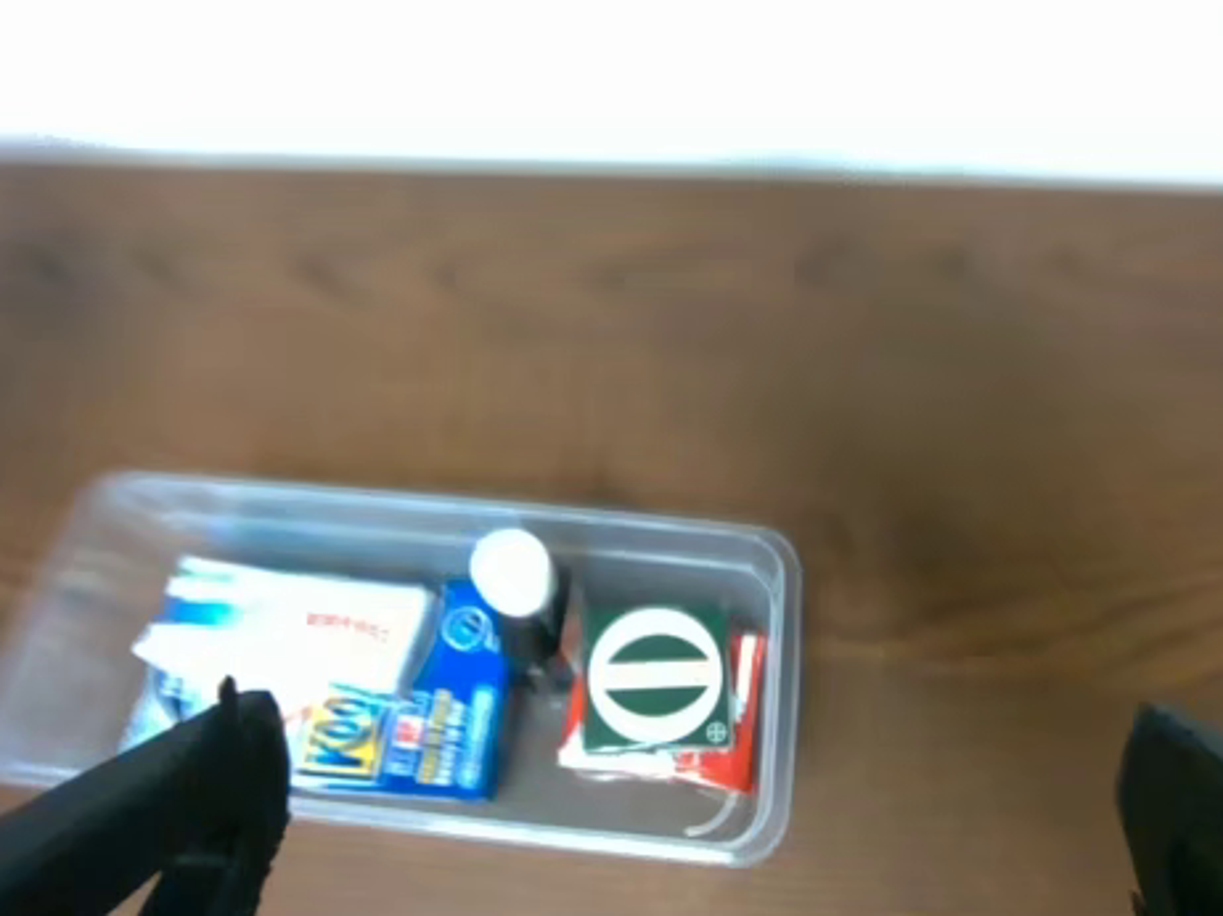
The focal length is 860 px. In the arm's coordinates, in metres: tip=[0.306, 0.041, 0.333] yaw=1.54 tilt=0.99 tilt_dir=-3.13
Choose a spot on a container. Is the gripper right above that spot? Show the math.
Container: at (59, 692)
Where the gripper would land: below the image
Error right in the image ≈ -0.299 m
Error up in the image ≈ 0.086 m
Image right, in the arm's axes = (cos(yaw), sin(yaw)) = (cos(1.54), sin(1.54)) = (0.031, 1.000)
Image up, in the arm's axes = (-sin(yaw), cos(yaw)) = (-1.000, 0.031)
Move = error right × image right + error up × image up = -0.299 × (0.031, 1.000) + 0.086 × (-1.000, 0.031) = (-0.095, -0.296) m
New position = tip + move = (0.306, 0.041) + (-0.095, -0.296) = (0.211, -0.255) m
Distance to move = √((-0.095)² + (-0.296)²) = 0.311 m
Lined up (within 0.02 m)? 0.311 ≥ 0.02, so no
